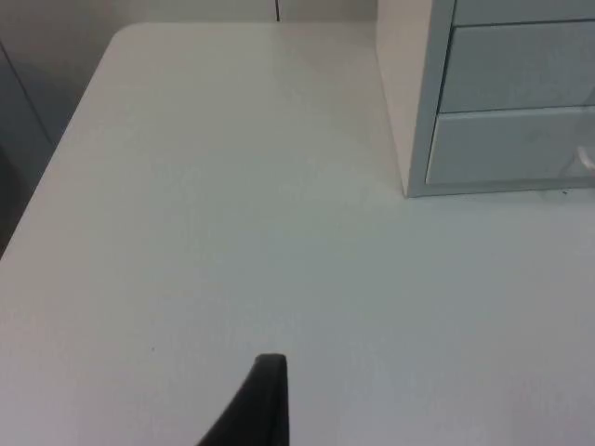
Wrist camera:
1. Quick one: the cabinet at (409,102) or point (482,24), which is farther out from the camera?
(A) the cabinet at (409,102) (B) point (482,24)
(A)
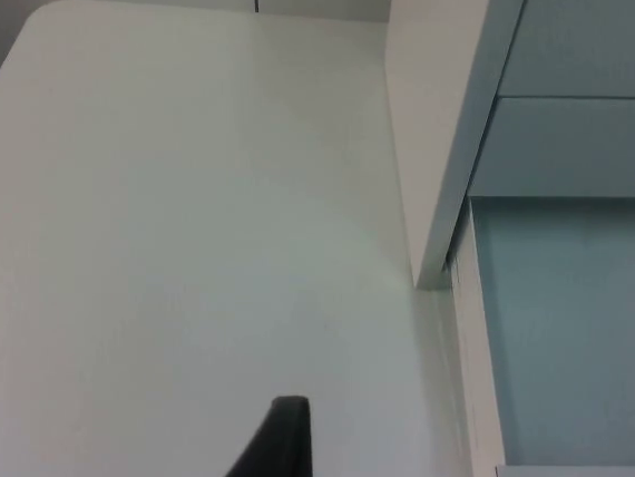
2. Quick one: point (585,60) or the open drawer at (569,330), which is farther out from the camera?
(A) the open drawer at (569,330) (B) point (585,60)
(A)
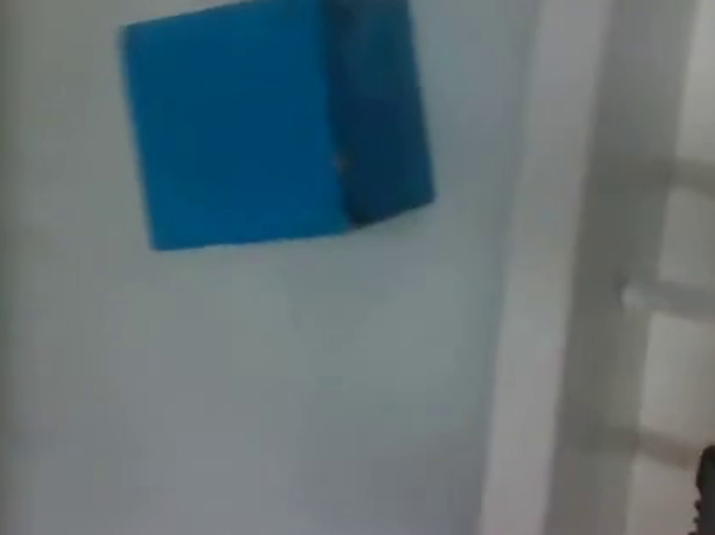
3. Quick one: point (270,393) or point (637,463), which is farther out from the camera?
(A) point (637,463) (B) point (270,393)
(B)
